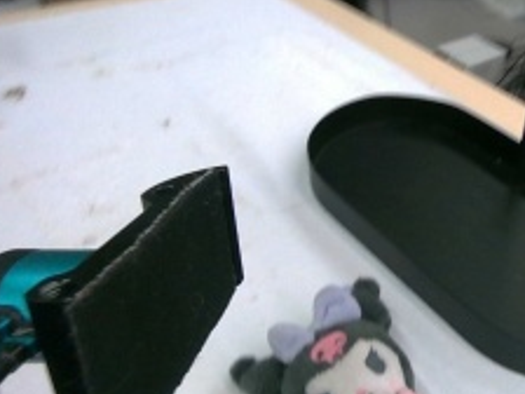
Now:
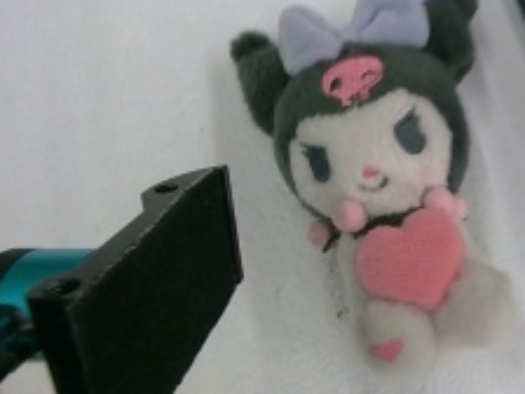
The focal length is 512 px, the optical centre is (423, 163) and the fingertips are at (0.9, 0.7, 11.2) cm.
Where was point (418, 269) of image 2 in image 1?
out of view
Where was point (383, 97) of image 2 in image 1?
[351, 348]
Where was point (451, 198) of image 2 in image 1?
[412, 393]
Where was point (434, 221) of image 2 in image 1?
out of view
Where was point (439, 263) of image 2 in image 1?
out of view
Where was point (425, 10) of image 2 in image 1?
[353, 298]
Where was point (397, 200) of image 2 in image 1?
out of view
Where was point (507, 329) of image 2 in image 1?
out of view
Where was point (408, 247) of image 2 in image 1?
out of view
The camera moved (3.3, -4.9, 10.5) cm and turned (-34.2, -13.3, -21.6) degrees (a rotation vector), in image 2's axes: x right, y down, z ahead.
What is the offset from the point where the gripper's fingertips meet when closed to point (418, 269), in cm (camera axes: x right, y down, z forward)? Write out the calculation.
Same point in image 1: out of view, so can't triangulate
Depth ≈ 13.4 cm
Right of the camera = (x − centre x) × depth / focal length = (418 − 423) × 13.4 / 512 = -0.1 cm
Down from the camera = (y − centre y) × depth / focal length = (269 − 163) × 13.4 / 512 = 2.8 cm
Offset = (right, down, depth) − fingertips = (-0.1, 2.8, 13.4) − (0.9, 0.7, 11.2) = (-1.0, 2.1, 2.2) cm
Between the fingers? no
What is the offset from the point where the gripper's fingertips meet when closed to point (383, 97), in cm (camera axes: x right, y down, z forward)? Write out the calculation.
Same point in image 1: (351, 348)
Lens distortion: small
Corrected for the turn = (351, 348) rotated by (34.2, 13.3, 21.6) degrees = (468, 22)
Parallax in x = 468 − 383 = 85 px
Pixels from centre = 468 − 423 = 45 px
Depth = (focal length × move right − pixels from centre × move ahead) / parallax = (512 × 3.3 − 45 × 10.5) / 85 = (1689.6 − 472.5) / 85 = 1217.1 / 85 = 14.3 cm
Right of the camera = (x − centre x) × depth / focal length = (383 − 423) × 14.3 / 512 = -1.1 cm
Down from the camera = (y − centre y) × depth / focal length = (97 − 163) × 14.3 / 512 = -1.8 cm
Offset = (right, down, depth) − fingertips = (-1.1, -1.8, 14.3) − (0.9, 0.7, 11.2) = (-2.0, -2.5, 3.1) cm
Between the fingers? no
